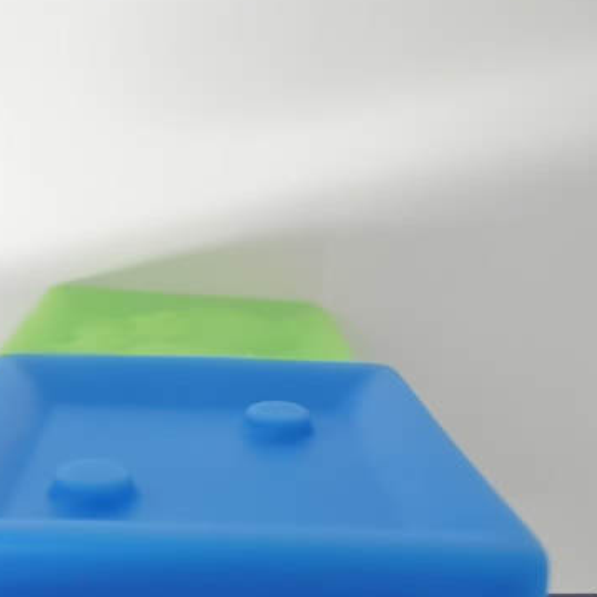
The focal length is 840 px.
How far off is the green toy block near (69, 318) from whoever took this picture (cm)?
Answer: Approximately 14.6 cm
